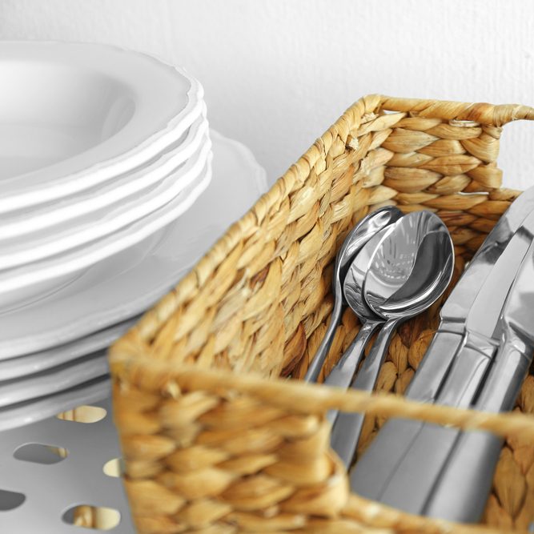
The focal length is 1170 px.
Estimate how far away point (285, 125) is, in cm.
68.5
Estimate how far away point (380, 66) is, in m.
0.65
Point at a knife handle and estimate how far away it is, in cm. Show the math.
Position in the image: (479, 446)
Edges: (448, 519), (519, 340)
Size in pixels = √((519 − 448)² + (519 − 340)²) = 193 px
True size ≈ 7.3 cm
Depth = focal length × true size / size in pixels = 1170 × 7.3 / 193 = 44.3 cm
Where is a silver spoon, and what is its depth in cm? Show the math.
Position in the image: (398, 300)
Edges: (340, 456), (431, 214)
Size in pixels = √((431 − 340)² + (456 − 214)²) = 259 px
True size ≈ 12.3 cm
Depth = focal length × true size / size in pixels = 1170 × 12.3 / 259 = 55.6 cm
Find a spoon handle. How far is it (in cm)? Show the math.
Position in the image: (363, 383)
Edges: (339, 455), (393, 319)
Size in pixels = √((393 − 339)² + (455 − 319)²) = 146 px
True size ≈ 5.9 cm
Depth = focal length × true size / size in pixels = 1170 × 5.9 / 146 = 47.3 cm
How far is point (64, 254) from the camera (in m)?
0.45
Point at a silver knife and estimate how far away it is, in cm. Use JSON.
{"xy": [507, 365], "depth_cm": 48.1}
